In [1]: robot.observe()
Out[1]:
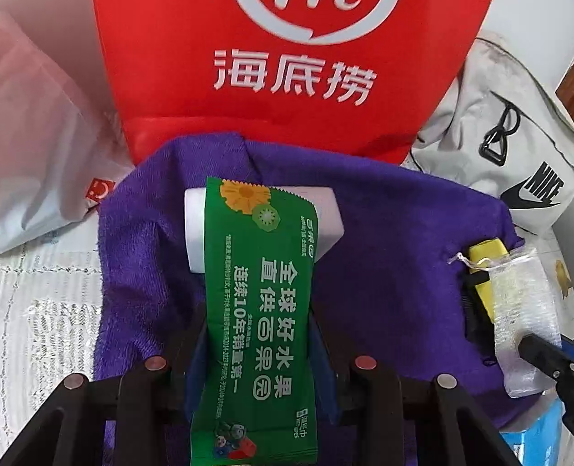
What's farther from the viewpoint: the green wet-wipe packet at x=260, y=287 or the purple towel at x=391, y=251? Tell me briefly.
The purple towel.

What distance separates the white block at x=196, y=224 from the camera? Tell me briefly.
About 0.122 meters from the camera.

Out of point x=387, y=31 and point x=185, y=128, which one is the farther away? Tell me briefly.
Looks like point x=185, y=128.

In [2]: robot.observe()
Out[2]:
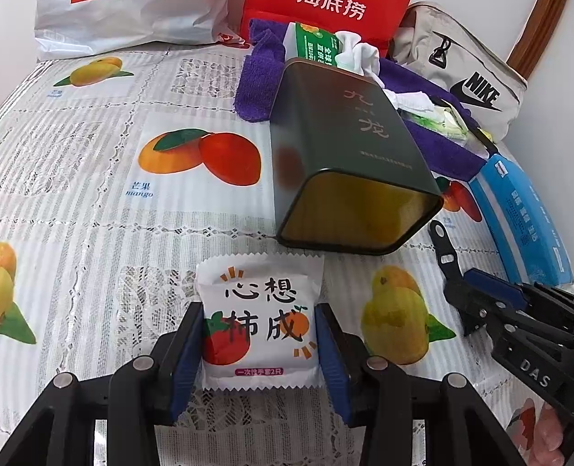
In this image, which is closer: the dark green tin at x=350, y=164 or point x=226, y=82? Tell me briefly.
Going with the dark green tin at x=350, y=164.

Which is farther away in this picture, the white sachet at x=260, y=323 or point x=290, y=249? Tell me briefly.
Point x=290, y=249, I'd say.

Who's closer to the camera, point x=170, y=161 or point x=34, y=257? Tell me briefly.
Closer: point x=34, y=257

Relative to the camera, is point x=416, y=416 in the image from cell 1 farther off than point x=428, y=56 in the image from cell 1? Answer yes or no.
no

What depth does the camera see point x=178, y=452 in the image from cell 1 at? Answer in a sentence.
It's about 0.095 meters away.

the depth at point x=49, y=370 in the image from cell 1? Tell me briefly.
0.109 meters from the camera.

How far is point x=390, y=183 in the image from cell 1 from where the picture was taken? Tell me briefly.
Roughly 0.212 meters from the viewpoint.

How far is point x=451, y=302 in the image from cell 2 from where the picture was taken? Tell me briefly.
Roughly 0.169 meters from the viewpoint.

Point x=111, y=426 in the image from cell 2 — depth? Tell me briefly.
Approximately 0.044 meters.

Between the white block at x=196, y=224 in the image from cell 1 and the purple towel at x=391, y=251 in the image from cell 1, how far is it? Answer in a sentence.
They're about 0.149 meters apart.

